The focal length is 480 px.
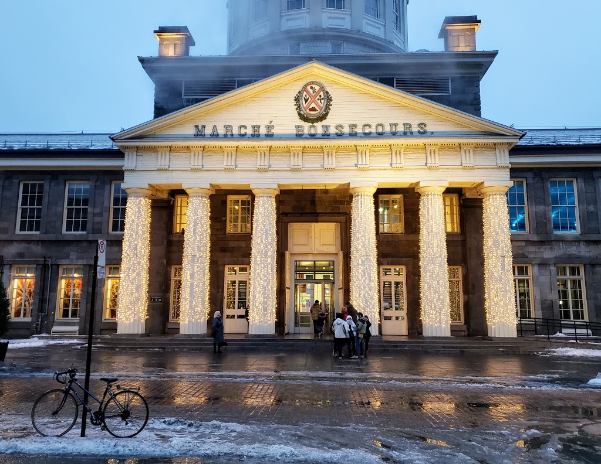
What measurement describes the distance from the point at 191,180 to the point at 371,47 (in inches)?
763

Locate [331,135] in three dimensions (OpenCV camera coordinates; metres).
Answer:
(1.46, -4.52, 22.20)

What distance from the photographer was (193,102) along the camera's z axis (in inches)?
1084

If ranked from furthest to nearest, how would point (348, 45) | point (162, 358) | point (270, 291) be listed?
point (348, 45) → point (270, 291) → point (162, 358)

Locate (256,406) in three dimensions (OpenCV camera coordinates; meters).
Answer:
(-0.88, 3.51, 9.59)

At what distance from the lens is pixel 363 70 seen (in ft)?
91.6

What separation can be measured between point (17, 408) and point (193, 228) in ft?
43.8

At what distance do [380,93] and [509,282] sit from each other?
10405mm

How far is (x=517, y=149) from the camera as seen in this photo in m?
25.6

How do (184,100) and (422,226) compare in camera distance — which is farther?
(184,100)

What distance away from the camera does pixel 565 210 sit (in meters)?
26.1

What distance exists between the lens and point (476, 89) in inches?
1078

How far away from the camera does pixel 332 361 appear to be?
16.4m

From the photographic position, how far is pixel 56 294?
2633 centimetres

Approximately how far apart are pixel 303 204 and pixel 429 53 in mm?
11660

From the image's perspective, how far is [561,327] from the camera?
2478cm

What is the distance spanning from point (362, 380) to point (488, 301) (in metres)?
11.3

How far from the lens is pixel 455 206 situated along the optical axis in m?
25.9

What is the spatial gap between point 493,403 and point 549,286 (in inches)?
693

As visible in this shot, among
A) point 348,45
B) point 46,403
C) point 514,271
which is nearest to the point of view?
point 46,403

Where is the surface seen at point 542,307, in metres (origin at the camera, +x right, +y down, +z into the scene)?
(12.71, 3.97, 25.11)

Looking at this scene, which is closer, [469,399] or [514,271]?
[469,399]

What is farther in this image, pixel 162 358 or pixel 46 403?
pixel 162 358
